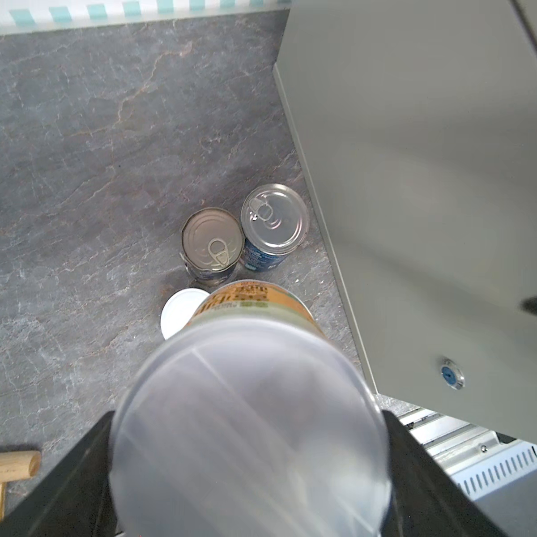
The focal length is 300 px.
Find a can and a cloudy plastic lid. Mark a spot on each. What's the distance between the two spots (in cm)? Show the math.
Can: pixel (275, 215), depth ≈ 37.0 cm
Cloudy plastic lid: pixel (249, 435), depth ≈ 7.8 cm
Gap across the image ≈ 9.9 cm
Depth gap = 37.0 - 7.8 = 29.2 cm
Distance = √(gap across the image² + depth gap²) = √(9.9² + 29.2²) = 30.8 cm
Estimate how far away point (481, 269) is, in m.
0.236
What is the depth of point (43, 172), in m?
0.447
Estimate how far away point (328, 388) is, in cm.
7.9
